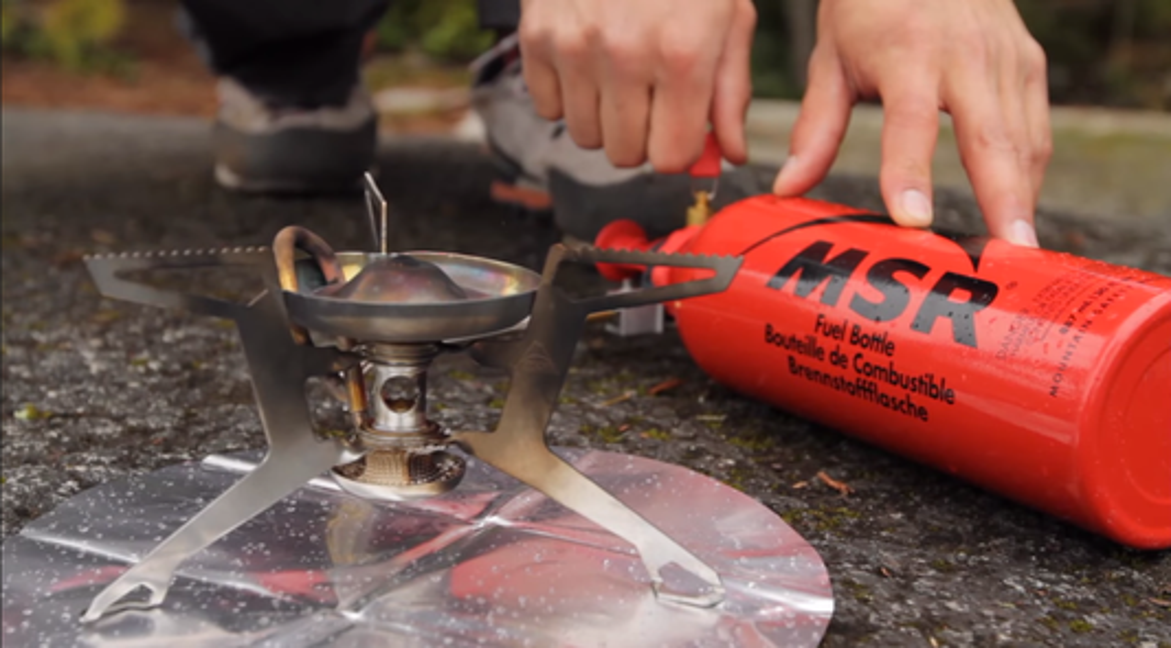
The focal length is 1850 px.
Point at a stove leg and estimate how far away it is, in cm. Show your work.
Location: (214, 526)
Edges: (82, 620), (335, 444)
Size in pixels = √((335 − 82)² + (620 − 444)²) = 308 px
Physical size ≈ 8.5 cm
Distance from the camera = focal length × physical size / size in pixels = 1850 × 8.5 / 308 = 51.1 cm
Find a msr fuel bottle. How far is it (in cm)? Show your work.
Location: (945, 354)
Edges: (603, 231), (1169, 433)
Size in pixels = √((1169 − 603)² + (433 − 231)²) = 601 px
Physical size ≈ 19.8 cm
Distance from the camera = focal length × physical size / size in pixels = 1850 × 19.8 / 601 = 60.9 cm
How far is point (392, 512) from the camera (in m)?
0.575
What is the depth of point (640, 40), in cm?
67.0
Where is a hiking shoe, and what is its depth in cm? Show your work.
Location: (576, 168)
Edges: (473, 108), (686, 220)
Size in pixels = √((686 − 473)² + (220 − 108)²) = 241 px
Physical size ≈ 11.9 cm
Distance from the camera = focal length × physical size / size in pixels = 1850 × 11.9 / 241 = 91.3 cm
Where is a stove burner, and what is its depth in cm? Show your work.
Location: (387, 383)
Edges: (102, 291), (726, 286)
Size in pixels = √((726 − 102)² + (291 − 286)²) = 624 px
Physical size ≈ 17.7 cm
Distance from the camera = focal length × physical size / size in pixels = 1850 × 17.7 / 624 = 52.5 cm
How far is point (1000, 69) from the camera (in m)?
0.693
